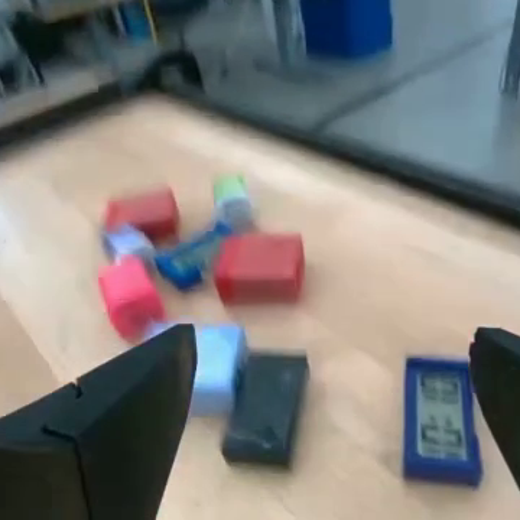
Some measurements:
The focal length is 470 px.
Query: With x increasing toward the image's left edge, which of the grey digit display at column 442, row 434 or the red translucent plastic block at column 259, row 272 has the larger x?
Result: the red translucent plastic block
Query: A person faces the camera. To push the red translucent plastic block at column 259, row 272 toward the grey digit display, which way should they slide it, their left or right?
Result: left
